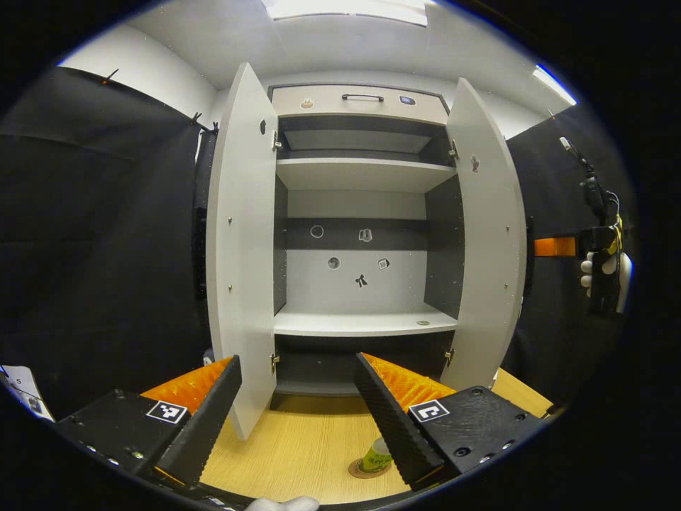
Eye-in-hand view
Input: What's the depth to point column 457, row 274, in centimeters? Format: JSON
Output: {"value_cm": 52.7}
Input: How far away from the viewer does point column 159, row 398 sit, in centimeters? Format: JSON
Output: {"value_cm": 6.2}
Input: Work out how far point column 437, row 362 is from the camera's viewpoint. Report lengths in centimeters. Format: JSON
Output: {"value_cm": 54.3}
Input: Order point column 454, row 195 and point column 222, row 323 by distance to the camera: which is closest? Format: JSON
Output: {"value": "point column 222, row 323"}
